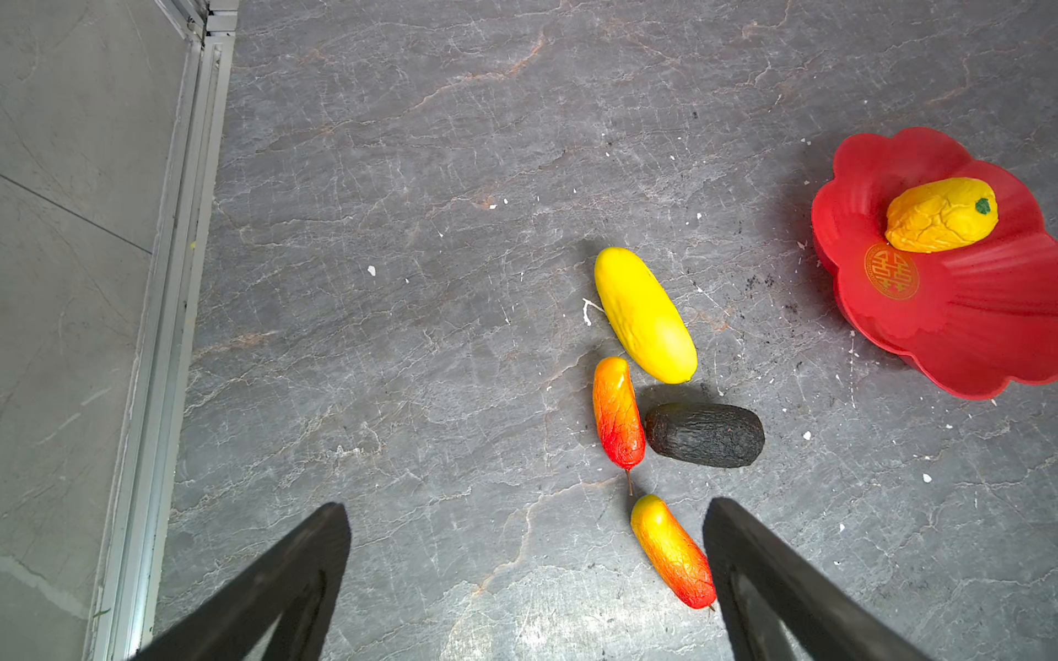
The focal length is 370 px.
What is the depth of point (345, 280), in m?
0.343
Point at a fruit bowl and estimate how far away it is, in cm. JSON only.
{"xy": [960, 308], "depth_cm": 36.5}
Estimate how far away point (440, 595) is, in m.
0.284
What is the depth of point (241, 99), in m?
0.385
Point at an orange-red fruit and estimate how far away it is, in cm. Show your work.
Pixel: (619, 423)
Endpoints: (595, 419), (637, 409)
Apparent span = √((637 − 595)² + (419 − 409)²) = 43 px
Real span ≈ 3.4 cm
Distance from the camera = focal length × real span / apparent span = 370 × 3.4 / 43 = 29.3 cm
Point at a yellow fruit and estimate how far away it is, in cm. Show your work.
Pixel: (942, 214)
Endpoints: (933, 182), (948, 249)
Apparent span = √((948 − 933)² + (249 − 182)²) = 69 px
Real span ≈ 6.1 cm
Distance from the camera = focal length × real span / apparent span = 370 × 6.1 / 69 = 32.7 cm
